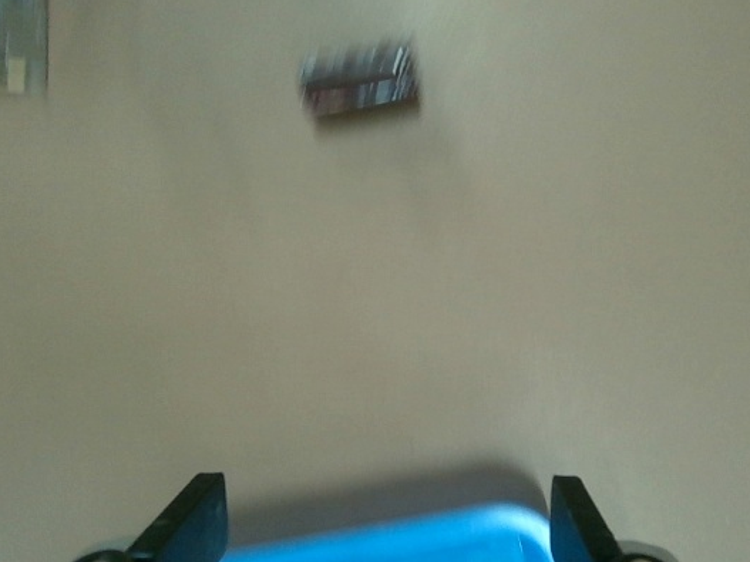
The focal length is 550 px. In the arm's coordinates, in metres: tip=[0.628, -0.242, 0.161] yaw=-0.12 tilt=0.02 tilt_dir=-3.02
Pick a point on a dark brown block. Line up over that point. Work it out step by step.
Dark brown block: at (360, 80)
Where the gripper would land: (411, 375)
Error right in the picture ~ -0.022 m
Error up in the picture ~ 0.161 m
Picture right, in the arm's axes = (cos(yaw), sin(yaw)) = (cos(-0.12), sin(-0.12)) = (0.993, -0.120)
Picture up, in the arm's axes = (-sin(yaw), cos(yaw)) = (0.120, 0.993)
Move = error right * picture right + error up * picture up = -0.022 * (0.993, -0.120) + 0.161 * (0.120, 0.993) = (-0.003, 0.163) m
New position = tip + move = (0.628, -0.242) + (-0.003, 0.163) = (0.625, -0.079) m
Length of the move = sqrt((-0.003)**2 + 0.163**2) = 0.163 m
Lined up before moving (within 0.02 m)? 0.163 >= 0.02, so no
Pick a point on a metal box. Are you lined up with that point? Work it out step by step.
Metal box: at (0, 13)
Where the gripper would land: (411, 375)
Error right in the picture ~ -0.208 m
Error up in the picture ~ 0.200 m
Picture right, in the arm's axes = (cos(yaw), sin(yaw)) = (cos(-0.12), sin(-0.12)) = (0.993, -0.120)
Picture up, in the arm's axes = (-sin(yaw), cos(yaw)) = (0.120, 0.993)
Move = error right * picture right + error up * picture up = -0.208 * (0.993, -0.120) + 0.200 * (0.120, 0.993) = (-0.183, 0.224) m
New position = tip + move = (0.628, -0.242) + (-0.183, 0.224) = (0.445, -0.018) m
Length of the move = sqrt((-0.183)**2 + 0.224**2) = 0.289 m
Lined up (within 0.02 m)? 0.289 >= 0.02, so no
